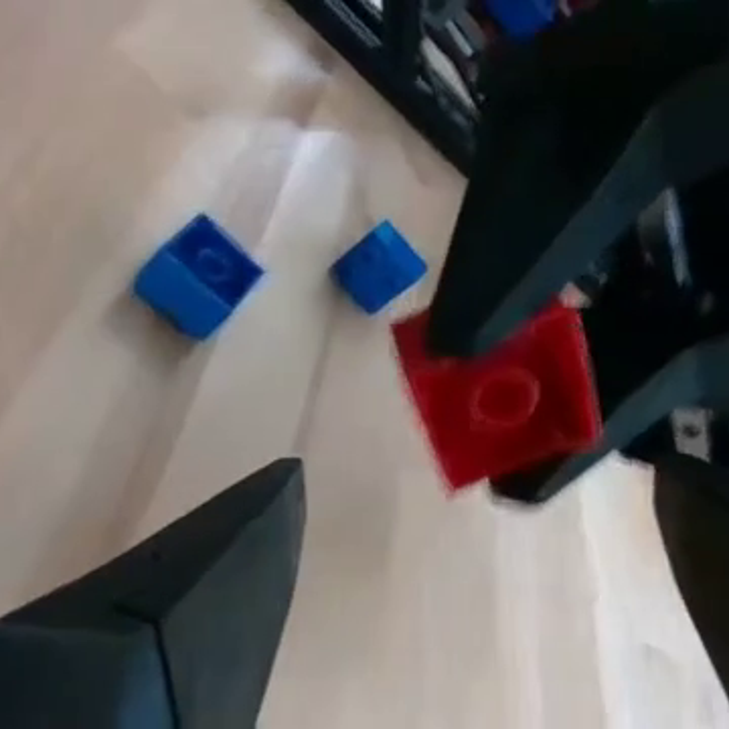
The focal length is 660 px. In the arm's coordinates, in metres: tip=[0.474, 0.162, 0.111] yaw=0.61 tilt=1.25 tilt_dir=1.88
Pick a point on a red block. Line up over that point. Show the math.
Red block: pixel (501, 395)
Spot straight below the gripper: (155, 669)
Gap right in the image ≈ 0.003 m
Gap up in the image ≈ 0.017 m
Image right, in the arm's axes = (cos(yaw), sin(yaw)) = (cos(0.61), sin(0.61)) = (0.820, 0.573)
Image up, in the arm's axes = (-sin(yaw), cos(yaw)) = (-0.573, 0.820)
Move = gap right × image right + gap up × image up = 0.003 × (0.820, 0.573) + 0.017 × (-0.573, 0.820) = (-0.007, 0.016) m
New position = tip + move = (0.474, 0.162) + (-0.007, 0.016) = (0.467, 0.178) m
Distance to move = √((-0.007)² + 0.016²) = 0.017 m
Lined up before moving (within 0.02 m)? 0.017 < 0.02, so yes
